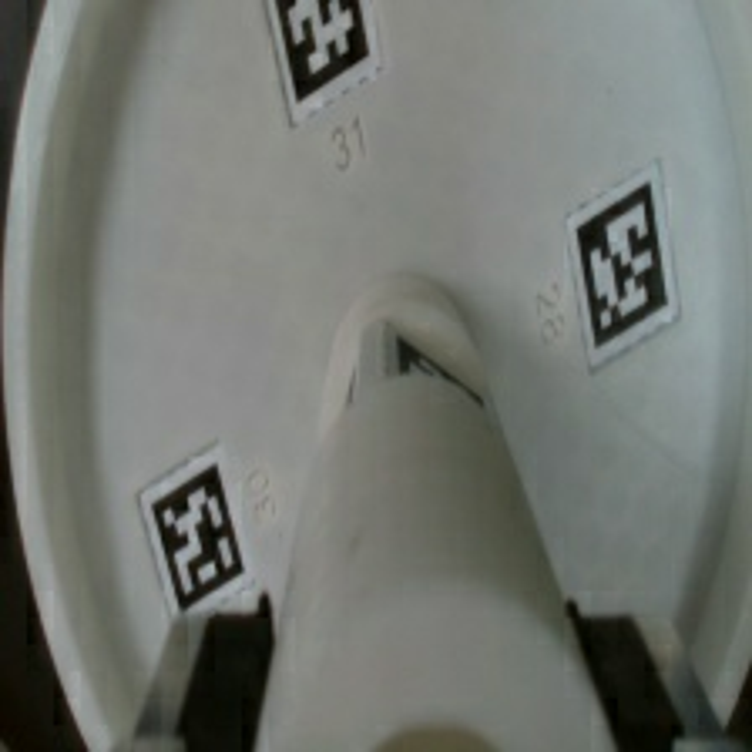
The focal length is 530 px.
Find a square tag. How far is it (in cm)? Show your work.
Pixel: (619, 246)
Edges: (576, 273), (669, 260)
Apparent size = sqrt((669 - 576)^2 + (273 - 260)^2) = 94 px
Physical size: about 2.5 cm
Depth = focal length * physical size / apparent size = 530 * 2.5 / 94 = 14.1 cm
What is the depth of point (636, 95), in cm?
13.7
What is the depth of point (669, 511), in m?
0.152
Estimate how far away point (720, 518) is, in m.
0.151
